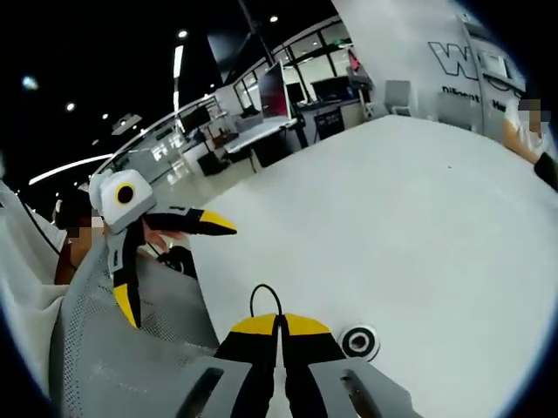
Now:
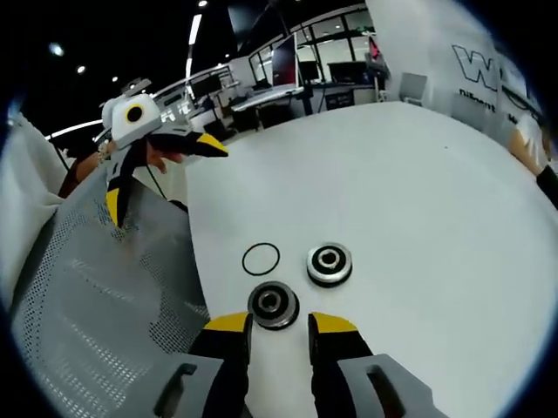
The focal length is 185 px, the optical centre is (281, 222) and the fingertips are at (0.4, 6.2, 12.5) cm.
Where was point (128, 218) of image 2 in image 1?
[143, 308]
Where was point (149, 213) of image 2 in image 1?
[160, 288]
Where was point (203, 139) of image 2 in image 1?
[206, 218]
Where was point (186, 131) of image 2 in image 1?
[184, 208]
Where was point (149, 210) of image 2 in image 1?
[159, 284]
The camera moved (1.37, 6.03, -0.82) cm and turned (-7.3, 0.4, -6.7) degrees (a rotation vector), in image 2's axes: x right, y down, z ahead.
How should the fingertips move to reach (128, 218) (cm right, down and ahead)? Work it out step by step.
In image 1: (143, 308)
Lens distortion: too large to triangulate
Depth by eye ≈ 18.5 cm
Right of the camera ≈ -20.4 cm
Down from the camera ≈ -0.6 cm
Offset = (right, down, depth) - fingertips = (-20.4, -0.6, 18.5) - (0.4, 6.2, 12.5) = (-20.8, -6.8, 6.0) cm
Between the fingers? no
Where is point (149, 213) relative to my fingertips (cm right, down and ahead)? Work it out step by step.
In image 1: (160, 288)
Lens distortion: too large to triangulate
Depth by eye ≈ 23.0 cm
Right of the camera ≈ -20.0 cm
Down from the camera ≈ -1.3 cm
Offset = (right, down, depth) - fingertips = (-20.0, -1.3, 23.0) - (0.4, 6.2, 12.5) = (-20.4, -7.5, 10.5) cm
Between the fingers? no
